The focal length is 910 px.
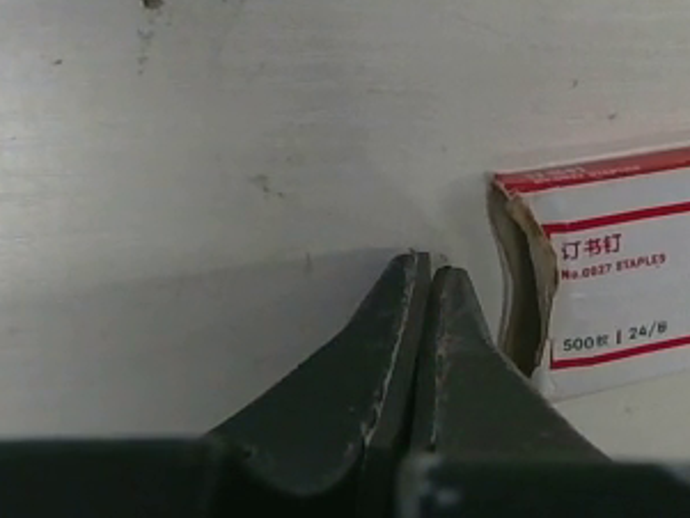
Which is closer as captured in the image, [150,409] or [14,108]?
[14,108]

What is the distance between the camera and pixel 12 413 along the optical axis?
148 mm

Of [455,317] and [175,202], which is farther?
[175,202]

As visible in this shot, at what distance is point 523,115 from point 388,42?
26 mm

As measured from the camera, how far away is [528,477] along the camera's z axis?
3.3 centimetres

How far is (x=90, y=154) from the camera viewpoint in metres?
0.135

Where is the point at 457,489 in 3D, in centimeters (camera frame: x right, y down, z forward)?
(0.4, 0.8, 3.3)

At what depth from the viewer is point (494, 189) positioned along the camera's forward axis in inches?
5.79

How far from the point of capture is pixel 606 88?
0.481ft

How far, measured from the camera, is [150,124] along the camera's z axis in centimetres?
13.5

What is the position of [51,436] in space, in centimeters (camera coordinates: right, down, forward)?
(-4.5, 2.7, 15.1)

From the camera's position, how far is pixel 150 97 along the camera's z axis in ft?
0.438

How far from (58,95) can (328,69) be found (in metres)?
0.039

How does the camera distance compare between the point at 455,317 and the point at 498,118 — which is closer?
the point at 455,317

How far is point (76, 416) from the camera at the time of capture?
150 millimetres

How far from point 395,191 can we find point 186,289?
0.118 ft

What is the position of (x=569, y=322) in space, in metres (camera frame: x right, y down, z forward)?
(0.038, 0.011, 0.149)

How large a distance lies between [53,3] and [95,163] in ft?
0.077

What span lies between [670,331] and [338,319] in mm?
57

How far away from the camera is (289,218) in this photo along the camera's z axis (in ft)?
0.474

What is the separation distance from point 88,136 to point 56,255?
0.062ft
